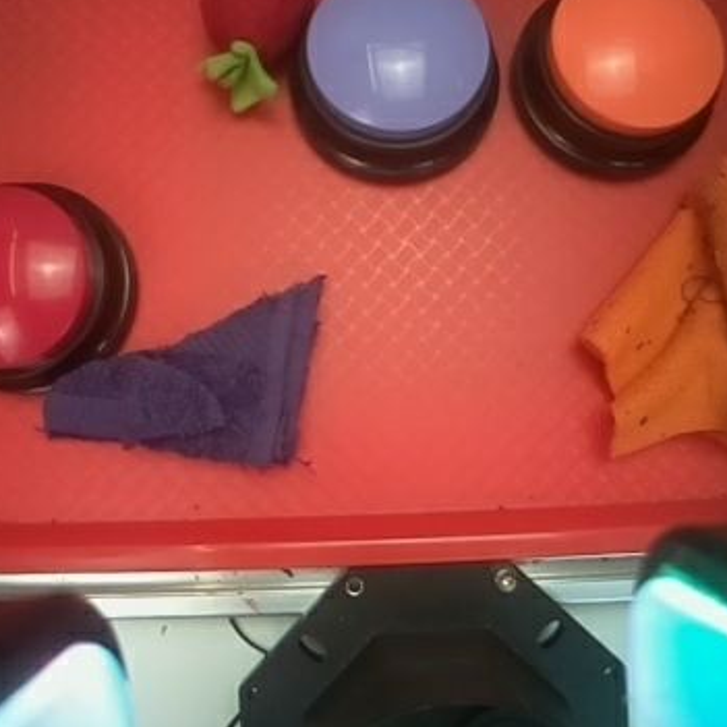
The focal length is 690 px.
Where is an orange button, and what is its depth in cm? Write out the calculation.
Position in the image: (632, 63)
Endpoints: (552, 22), (719, 78)
Size in the image = √((719 - 552)² + (78 - 22)²) = 176 px
Actual size ≈ 7.0 cm
Distance from the camera = focal length × actual size / size in the image = 690 × 7.0 / 176 = 27.4 cm
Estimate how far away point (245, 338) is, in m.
0.280
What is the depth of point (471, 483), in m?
0.285
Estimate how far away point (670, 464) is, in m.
0.286
